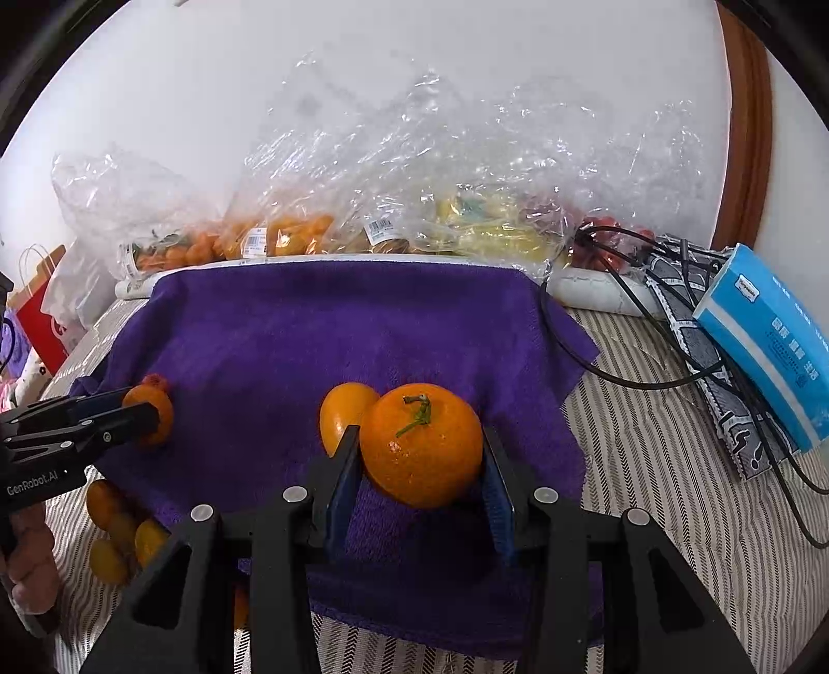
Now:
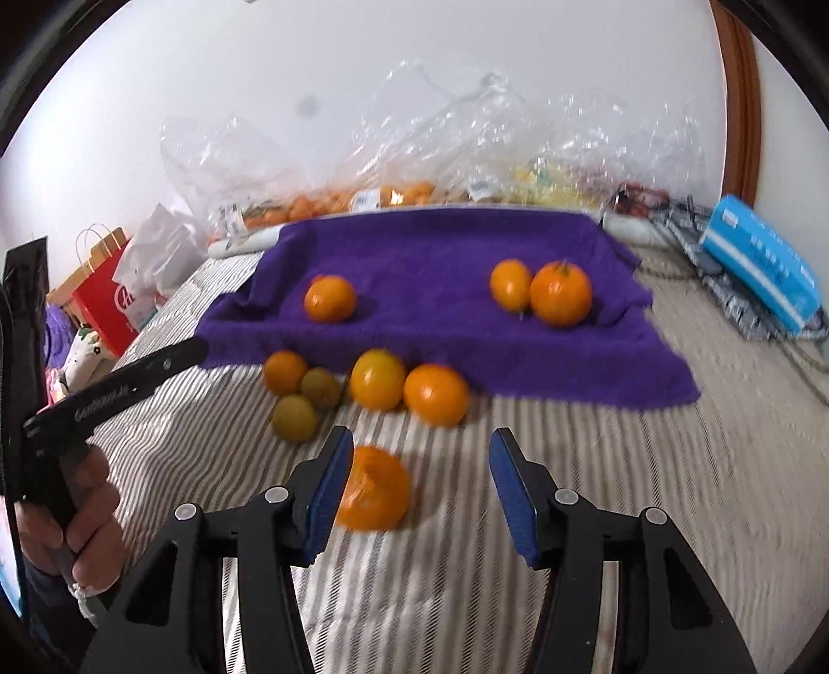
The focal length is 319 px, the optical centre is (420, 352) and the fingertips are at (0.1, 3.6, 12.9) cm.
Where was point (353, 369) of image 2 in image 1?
[136, 537]
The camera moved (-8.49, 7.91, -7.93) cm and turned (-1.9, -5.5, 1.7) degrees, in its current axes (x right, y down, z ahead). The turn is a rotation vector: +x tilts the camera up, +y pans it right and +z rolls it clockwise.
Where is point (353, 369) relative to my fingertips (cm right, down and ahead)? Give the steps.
Match in image 1: (136, 537)
Lens distortion: too large to triangulate
Depth ≈ 18.3 cm
Right of the camera = (x - centre x) × depth / focal length = (353 - 420) × 18.3 / 319 = -3.8 cm
Down from the camera = (y - centre y) × depth / focal length = (369 - 352) × 18.3 / 319 = 1.0 cm
From the fingertips = (right, down, depth) - fingertips = (-3.8, 1.0, 18.3) - (0.1, 3.6, 12.9) = (-3.9, -2.6, 5.4) cm
Between the fingers? no
